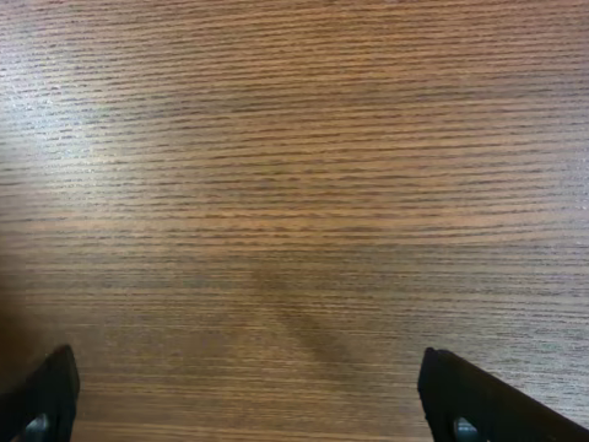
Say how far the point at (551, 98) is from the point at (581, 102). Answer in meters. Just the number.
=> 0.010
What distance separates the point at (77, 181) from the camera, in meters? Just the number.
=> 0.153
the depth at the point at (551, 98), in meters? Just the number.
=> 0.145
